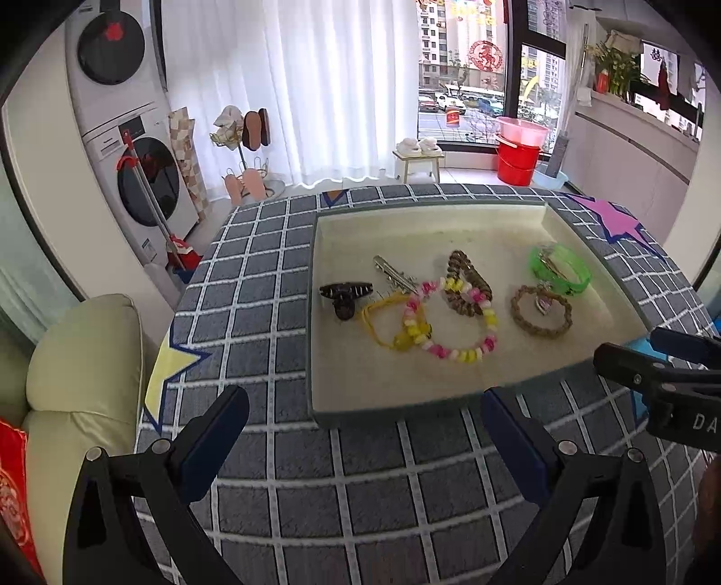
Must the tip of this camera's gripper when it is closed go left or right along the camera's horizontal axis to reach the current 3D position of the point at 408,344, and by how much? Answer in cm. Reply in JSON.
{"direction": "right", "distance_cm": 3.2}

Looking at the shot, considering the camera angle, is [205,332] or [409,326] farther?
[205,332]

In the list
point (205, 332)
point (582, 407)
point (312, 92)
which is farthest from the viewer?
point (312, 92)

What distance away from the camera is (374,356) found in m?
0.196

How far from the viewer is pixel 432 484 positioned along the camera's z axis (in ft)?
0.448

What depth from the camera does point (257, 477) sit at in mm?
144

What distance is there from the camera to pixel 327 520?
0.126m

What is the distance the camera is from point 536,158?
1409 millimetres

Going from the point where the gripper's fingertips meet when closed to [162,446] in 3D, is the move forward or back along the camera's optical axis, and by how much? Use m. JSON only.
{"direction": "back", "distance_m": 0.071}

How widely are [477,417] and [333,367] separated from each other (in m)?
0.105

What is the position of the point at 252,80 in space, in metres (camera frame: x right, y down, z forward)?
(-0.670, -1.373, 1.160)

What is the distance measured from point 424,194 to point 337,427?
12.58 inches

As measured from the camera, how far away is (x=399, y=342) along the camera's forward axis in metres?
0.193

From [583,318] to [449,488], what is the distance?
19.5cm

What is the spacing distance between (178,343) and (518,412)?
10.45 inches

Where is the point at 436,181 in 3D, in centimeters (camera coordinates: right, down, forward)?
(47.2, -81.5, 161.6)

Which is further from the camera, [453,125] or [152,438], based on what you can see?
[453,125]

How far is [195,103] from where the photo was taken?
1189 millimetres

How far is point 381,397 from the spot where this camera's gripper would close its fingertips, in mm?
52

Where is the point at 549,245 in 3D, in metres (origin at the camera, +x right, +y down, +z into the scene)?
(0.222, -0.075, 0.273)

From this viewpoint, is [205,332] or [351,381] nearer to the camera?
[351,381]

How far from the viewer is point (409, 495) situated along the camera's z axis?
134 millimetres

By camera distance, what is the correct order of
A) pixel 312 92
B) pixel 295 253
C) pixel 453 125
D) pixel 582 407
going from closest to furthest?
pixel 582 407 < pixel 295 253 < pixel 312 92 < pixel 453 125

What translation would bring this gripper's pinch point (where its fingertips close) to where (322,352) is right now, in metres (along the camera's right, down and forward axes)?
(-0.029, -0.003, 0.064)

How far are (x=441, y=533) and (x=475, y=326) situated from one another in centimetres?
15.2

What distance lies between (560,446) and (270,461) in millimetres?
160

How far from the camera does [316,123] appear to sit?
1.417 metres
